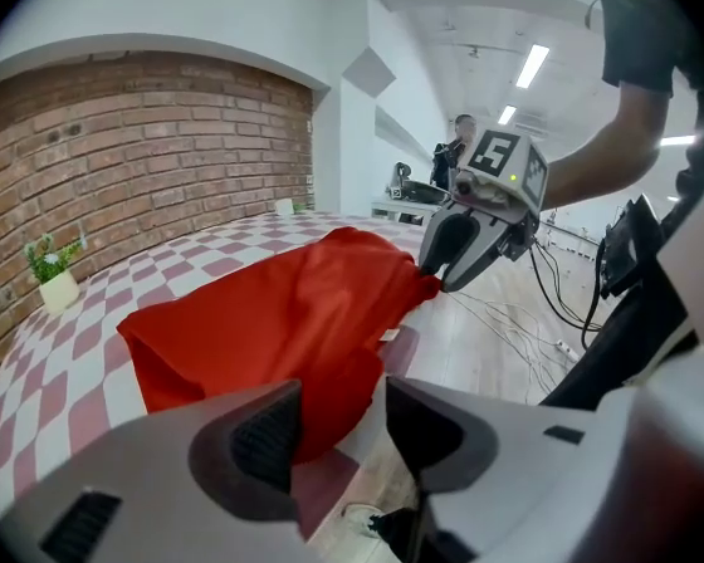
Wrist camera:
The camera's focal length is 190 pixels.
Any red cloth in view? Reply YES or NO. YES
